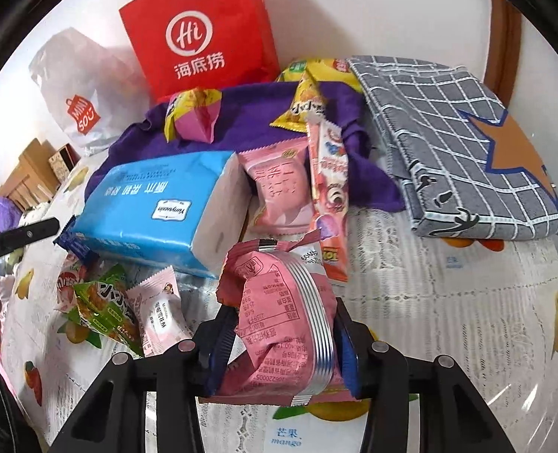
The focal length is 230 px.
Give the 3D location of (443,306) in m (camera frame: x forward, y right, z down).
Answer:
(0.124, 0.115, 0.054)

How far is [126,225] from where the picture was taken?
0.14m

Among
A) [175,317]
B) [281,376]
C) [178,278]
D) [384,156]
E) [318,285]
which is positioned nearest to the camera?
[281,376]

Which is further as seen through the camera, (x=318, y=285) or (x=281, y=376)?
(x=318, y=285)

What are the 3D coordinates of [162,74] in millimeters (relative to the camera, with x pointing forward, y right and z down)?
(306, -206, -274)

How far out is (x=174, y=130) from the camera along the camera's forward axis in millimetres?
268

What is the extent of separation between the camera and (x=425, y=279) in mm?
139

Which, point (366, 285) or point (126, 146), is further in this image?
point (126, 146)

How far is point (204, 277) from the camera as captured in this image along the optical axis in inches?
6.59

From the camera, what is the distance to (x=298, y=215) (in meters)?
0.17

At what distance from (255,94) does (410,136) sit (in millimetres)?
246

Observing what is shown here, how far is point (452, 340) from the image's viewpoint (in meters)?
0.11

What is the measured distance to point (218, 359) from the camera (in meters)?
0.07

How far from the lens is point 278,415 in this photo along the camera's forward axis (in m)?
0.10

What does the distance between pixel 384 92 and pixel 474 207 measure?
0.16m

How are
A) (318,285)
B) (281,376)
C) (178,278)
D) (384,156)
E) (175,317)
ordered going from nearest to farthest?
1. (281,376)
2. (318,285)
3. (175,317)
4. (178,278)
5. (384,156)

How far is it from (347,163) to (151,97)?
1.404 ft

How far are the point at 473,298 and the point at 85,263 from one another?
362 mm

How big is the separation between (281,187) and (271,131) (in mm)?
136

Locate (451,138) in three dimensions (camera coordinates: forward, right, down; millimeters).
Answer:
(194, 194, -104)

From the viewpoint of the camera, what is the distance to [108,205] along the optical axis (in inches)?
5.95

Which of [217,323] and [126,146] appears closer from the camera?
[217,323]

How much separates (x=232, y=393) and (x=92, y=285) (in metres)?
0.12
